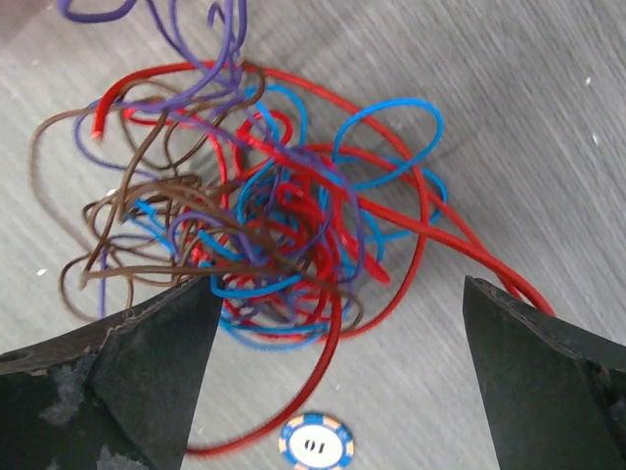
camera range to the blue-rimmed poker chip at (316, 443) (inches) = 8.8
gripper lateral delta to the blue-rimmed poker chip at (316, 443) (inches) = left: 0.5
